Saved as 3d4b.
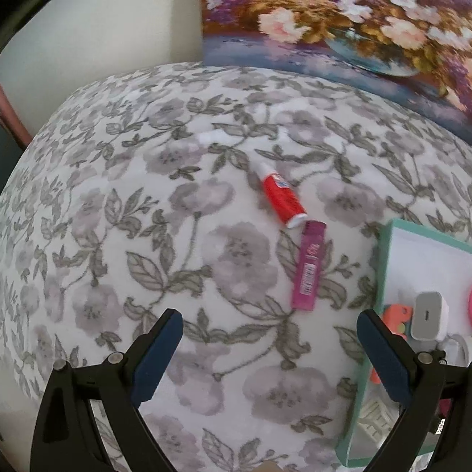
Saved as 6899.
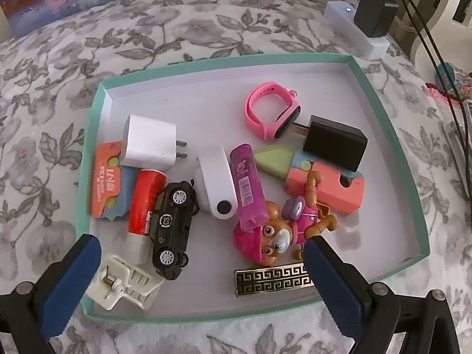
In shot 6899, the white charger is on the left.
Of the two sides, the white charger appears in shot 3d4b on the right.
